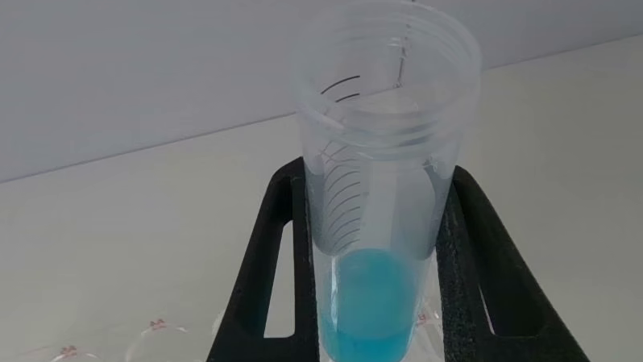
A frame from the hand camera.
point (7, 338) z-depth ... 30.3 centimetres
nearest pick (point (531, 62), point (146, 83)) ... Point (146, 83)
point (515, 193) / point (104, 300) distance ... 29.2 centimetres
Euclidean distance point (156, 44) to point (531, 62) ... 33.5 centimetres
front-most of point (595, 160), point (104, 300) ... Point (104, 300)
